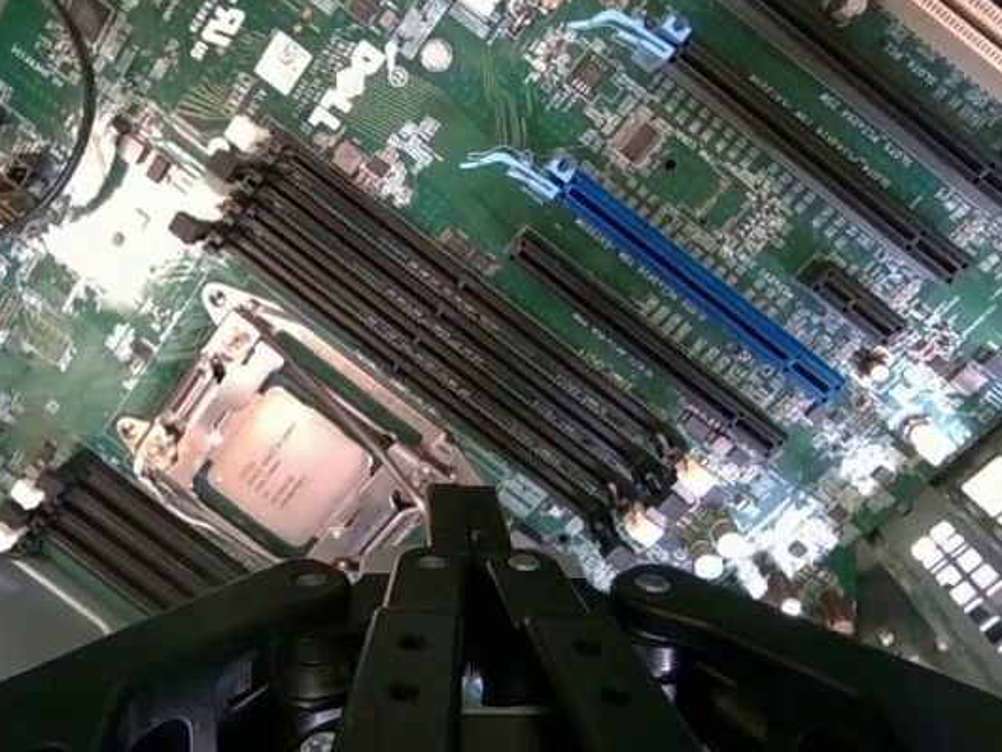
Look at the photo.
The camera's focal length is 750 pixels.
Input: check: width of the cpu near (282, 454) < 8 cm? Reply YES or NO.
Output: YES
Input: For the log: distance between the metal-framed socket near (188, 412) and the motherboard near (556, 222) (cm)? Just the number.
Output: 12.5
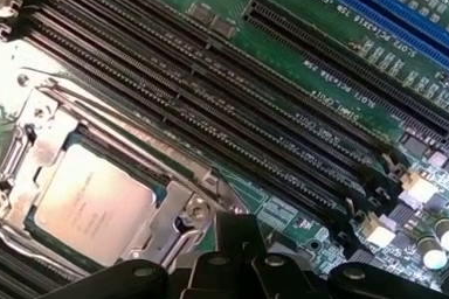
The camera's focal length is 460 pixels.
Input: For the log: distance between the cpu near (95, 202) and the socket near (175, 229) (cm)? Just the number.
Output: 3.3
